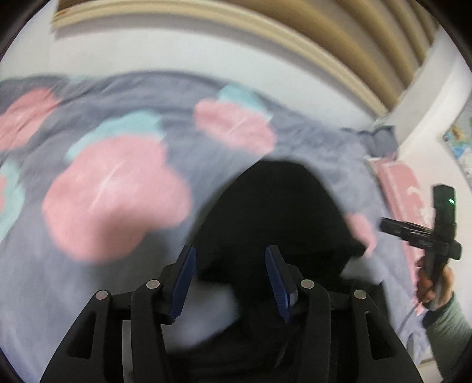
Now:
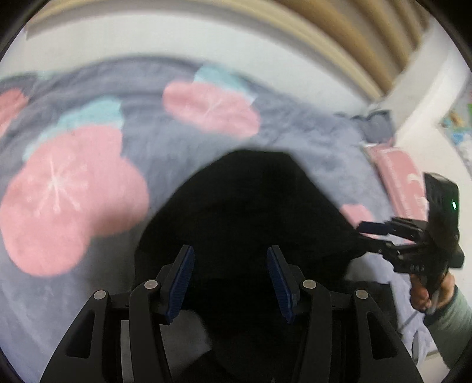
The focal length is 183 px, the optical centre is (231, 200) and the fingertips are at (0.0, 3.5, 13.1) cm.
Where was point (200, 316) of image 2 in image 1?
[231, 290]
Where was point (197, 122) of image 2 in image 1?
[225, 138]
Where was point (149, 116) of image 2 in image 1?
[185, 131]
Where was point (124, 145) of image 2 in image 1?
[169, 155]
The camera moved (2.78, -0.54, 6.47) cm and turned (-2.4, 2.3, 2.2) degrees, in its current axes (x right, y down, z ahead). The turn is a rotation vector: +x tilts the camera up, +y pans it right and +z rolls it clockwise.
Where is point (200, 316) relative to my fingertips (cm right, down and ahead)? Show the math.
Same point in image 1: (231, 290)
Lens distortion: too large to triangulate
Estimated depth ≈ 14.9 cm
Right of the camera ≈ -3.0 cm
Down from the camera ≈ 11.2 cm
Offset = (right, down, depth) - fingertips = (-3.0, 11.2, 14.9) - (0.0, 3.5, 13.1) = (-3.0, 7.7, 1.8) cm
Between the fingers? no
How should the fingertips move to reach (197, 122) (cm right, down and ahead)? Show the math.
Same point in image 1: (225, 138)
Lens distortion: too large to triangulate
Estimated depth ≈ 30.3 cm
Right of the camera ≈ -6.1 cm
Down from the camera ≈ -14.1 cm
Offset = (right, down, depth) - fingertips = (-6.1, -14.1, 30.3) - (0.0, 3.5, 13.1) = (-6.1, -17.6, 17.2) cm
Between the fingers? no
